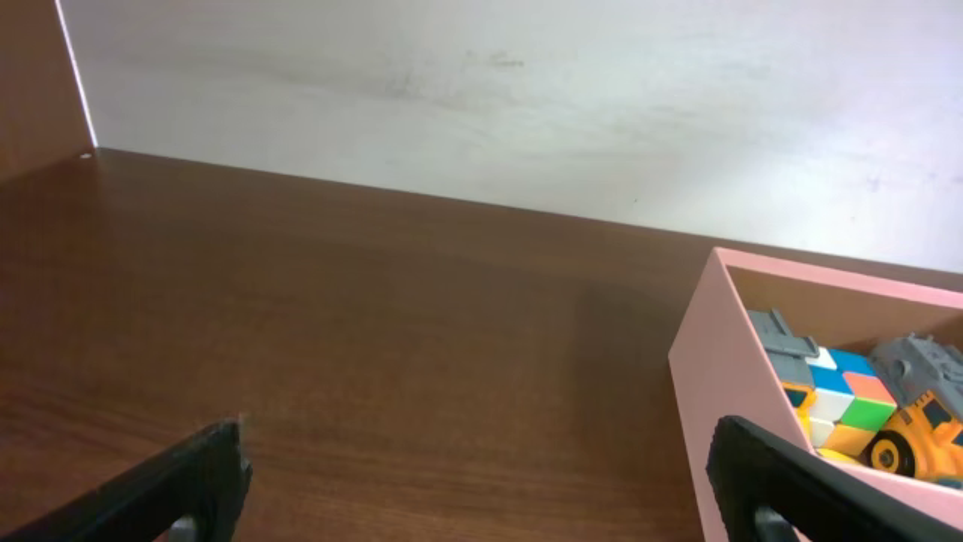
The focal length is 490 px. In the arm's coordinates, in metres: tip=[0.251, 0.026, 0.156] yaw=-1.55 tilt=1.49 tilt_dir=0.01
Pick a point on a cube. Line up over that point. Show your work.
Cube: at (834, 393)
Going straight down, the gripper lands: below the image
Gap right in the image ≈ 0.237 m
Gap up in the image ≈ 0.160 m
Image right, in the arm's axes = (cos(yaw), sin(yaw)) = (cos(-1.55), sin(-1.55)) = (0.021, -1.000)
Image up, in the arm's axes = (-sin(yaw), cos(yaw)) = (1.000, 0.021)
Move = gap right · image right + gap up · image up = 0.237 · (0.021, -1.000) + 0.160 · (1.000, 0.021) = (0.165, -0.234) m
Target = tip + move = (0.251, 0.026) + (0.165, -0.234) = (0.416, -0.208) m
Length of the move = √(0.165² + (-0.234)²) = 0.286 m
Already lined up (within 0.02 m)? 0.286 ≥ 0.02, so no
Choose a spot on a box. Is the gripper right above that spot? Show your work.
Box: at (853, 309)
Going straight down, the gripper lands: below the image
Gap right in the image ≈ 0.278 m
Gap up in the image ≈ 0.220 m
Image right, in the arm's axes = (cos(yaw), sin(yaw)) = (cos(-1.55), sin(-1.55)) = (0.021, -1.000)
Image up, in the arm's axes = (-sin(yaw), cos(yaw)) = (1.000, 0.021)
Move = gap right · image right + gap up · image up = 0.278 · (0.021, -1.000) + 0.220 · (1.000, 0.021) = (0.226, -0.273) m
Target = tip + move = (0.251, 0.026) + (0.226, -0.273) = (0.477, -0.247) m
Length of the move = √(0.226² + (-0.273)²) = 0.354 m
Lined up (within 0.02 m)? 0.354 ≥ 0.02, so no
